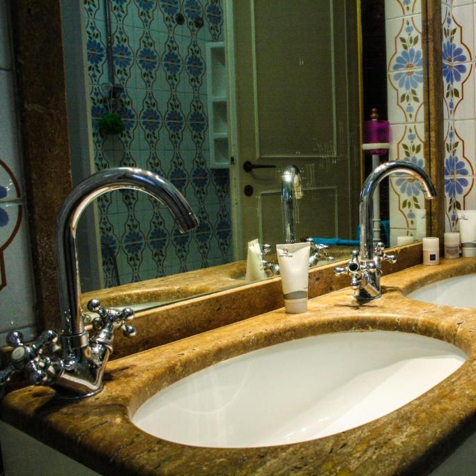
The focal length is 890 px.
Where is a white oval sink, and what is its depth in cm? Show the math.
Pixel: (298, 390)
Opposite edges: (135, 424), (463, 353)
Size in pixels = √((463 - 135)² + (424 - 353)²) = 336 px
Physical size ≈ 44.0 cm
Distance from the camera = focal length × physical size / size in pixels = 890 × 44.0 / 336 = 116.5 cm
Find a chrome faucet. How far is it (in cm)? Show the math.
Pixel: (74, 340)
Opposite edges: (48, 383), (138, 169)
Size in pixels = √((138 - 48)² + (383 - 169)²) = 232 px
Physical size ≈ 24.5 cm
Distance from the camera = focal length × physical size / size in pixels = 890 × 24.5 / 232 = 94.0 cm
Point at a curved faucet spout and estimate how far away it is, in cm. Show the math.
Pixel: (71, 222)
Opposite edges: (63, 339), (148, 171)
Size in pixels = √((148 - 63)² + (339 - 171)²) = 188 px
Physical size ≈ 19.7 cm
Distance from the camera = focal length × physical size / size in pixels = 890 × 19.7 / 188 = 93.3 cm
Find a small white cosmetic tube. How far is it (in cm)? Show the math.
Pixel: (295, 275)
Opposite edges: (293, 242), (296, 313)
Size in pixels = √((296 - 293)² + (313 - 242)²) = 71 px
Physical size ≈ 9.8 cm
Distance from the camera = focal length × physical size / size in pixels = 890 × 9.8 / 71 = 122.8 cm
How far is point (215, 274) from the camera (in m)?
1.20
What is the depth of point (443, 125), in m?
1.71
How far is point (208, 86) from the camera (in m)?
1.17
